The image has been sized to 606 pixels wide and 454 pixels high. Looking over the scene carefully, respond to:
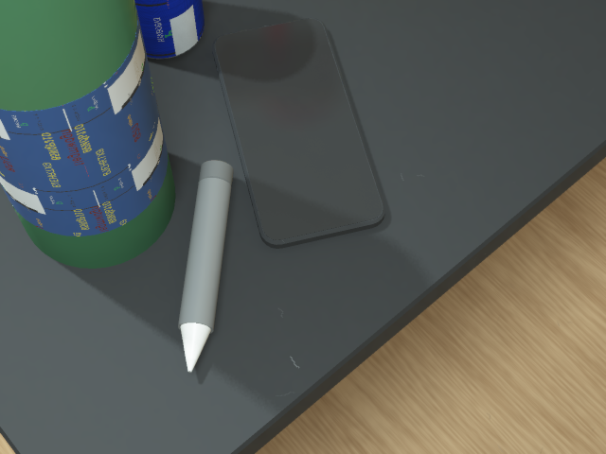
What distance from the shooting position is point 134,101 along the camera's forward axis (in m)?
0.442

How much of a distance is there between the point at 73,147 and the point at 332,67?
8.28 inches

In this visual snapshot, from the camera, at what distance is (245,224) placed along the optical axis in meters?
0.554

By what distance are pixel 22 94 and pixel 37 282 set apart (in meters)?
0.170

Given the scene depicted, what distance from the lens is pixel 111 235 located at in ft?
1.676

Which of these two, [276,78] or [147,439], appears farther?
[276,78]

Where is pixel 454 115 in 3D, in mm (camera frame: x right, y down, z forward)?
(91, -67, 589)

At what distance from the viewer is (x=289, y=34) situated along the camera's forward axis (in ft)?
1.985

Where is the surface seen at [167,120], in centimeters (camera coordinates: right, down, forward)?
(-8.1, -6.4, 58.5)

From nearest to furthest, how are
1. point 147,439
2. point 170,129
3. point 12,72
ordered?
point 12,72 < point 147,439 < point 170,129

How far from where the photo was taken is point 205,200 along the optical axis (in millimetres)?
540

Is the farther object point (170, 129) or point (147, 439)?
point (170, 129)

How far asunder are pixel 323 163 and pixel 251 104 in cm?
5.8

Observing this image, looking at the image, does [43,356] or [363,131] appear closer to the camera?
[43,356]

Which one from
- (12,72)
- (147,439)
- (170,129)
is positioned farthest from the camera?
(170,129)

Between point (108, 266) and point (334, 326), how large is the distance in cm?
12.9

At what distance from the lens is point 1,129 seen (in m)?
0.418

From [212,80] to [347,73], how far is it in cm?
8.3

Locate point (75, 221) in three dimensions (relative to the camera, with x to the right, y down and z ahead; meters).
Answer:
(-0.114, -0.003, 0.491)

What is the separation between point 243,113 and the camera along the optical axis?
57.8cm

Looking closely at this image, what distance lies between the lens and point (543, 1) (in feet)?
2.065

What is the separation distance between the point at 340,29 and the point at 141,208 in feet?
0.627

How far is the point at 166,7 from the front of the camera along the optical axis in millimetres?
560
